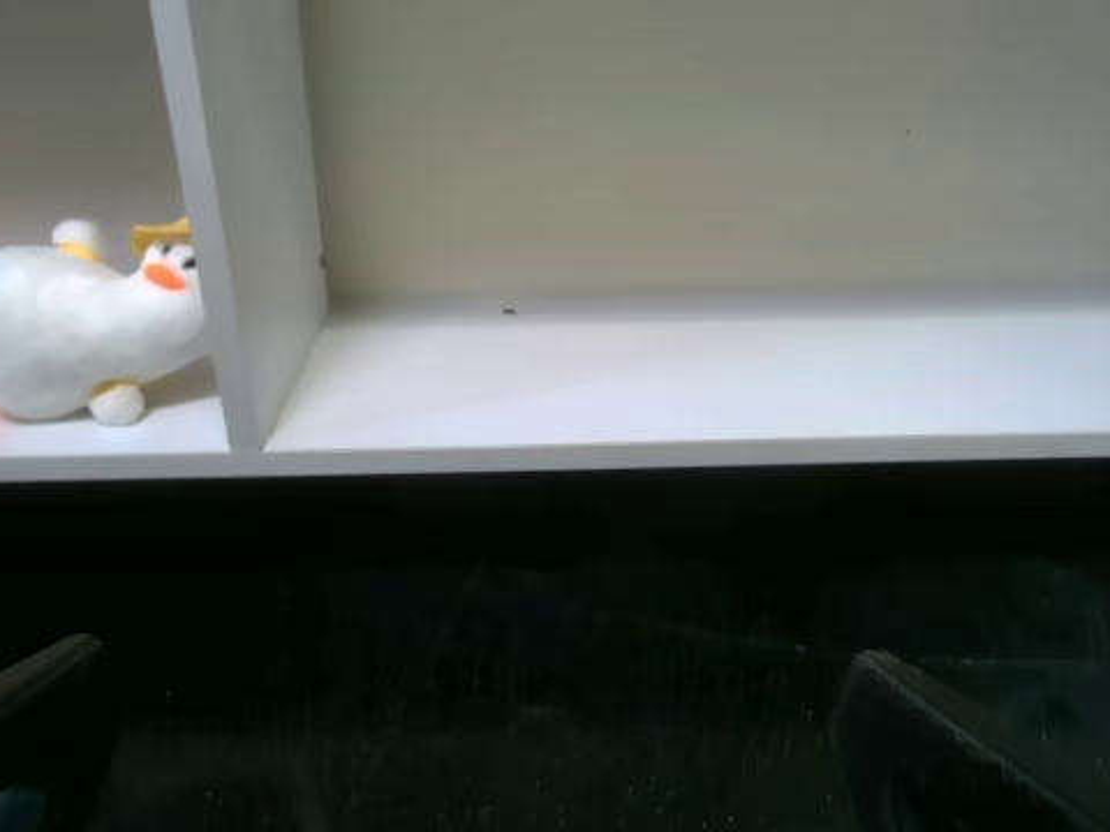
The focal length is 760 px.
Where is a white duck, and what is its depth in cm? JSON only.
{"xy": [72, 331], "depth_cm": 31.8}
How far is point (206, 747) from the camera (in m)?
0.288
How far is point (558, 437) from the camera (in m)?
0.323
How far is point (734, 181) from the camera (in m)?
0.451
